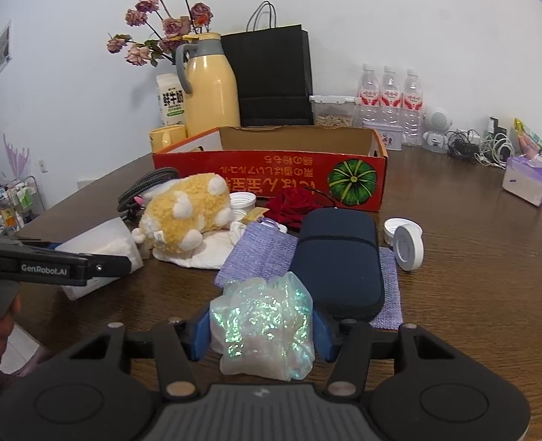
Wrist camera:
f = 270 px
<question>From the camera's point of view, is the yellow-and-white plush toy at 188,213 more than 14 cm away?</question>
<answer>yes</answer>
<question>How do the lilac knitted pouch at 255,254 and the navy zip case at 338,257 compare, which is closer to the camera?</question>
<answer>navy zip case</answer>
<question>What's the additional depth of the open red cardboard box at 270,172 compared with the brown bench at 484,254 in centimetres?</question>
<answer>10.6</answer>
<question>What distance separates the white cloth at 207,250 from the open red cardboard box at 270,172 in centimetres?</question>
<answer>13.7</answer>
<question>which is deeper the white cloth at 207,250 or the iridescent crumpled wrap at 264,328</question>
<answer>white cloth</answer>
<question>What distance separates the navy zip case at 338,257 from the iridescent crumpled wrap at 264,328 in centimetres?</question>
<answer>10.5</answer>
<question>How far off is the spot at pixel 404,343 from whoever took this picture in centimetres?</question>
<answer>7.3</answer>
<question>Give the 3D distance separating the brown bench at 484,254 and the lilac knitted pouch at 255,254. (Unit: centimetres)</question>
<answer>24.9</answer>
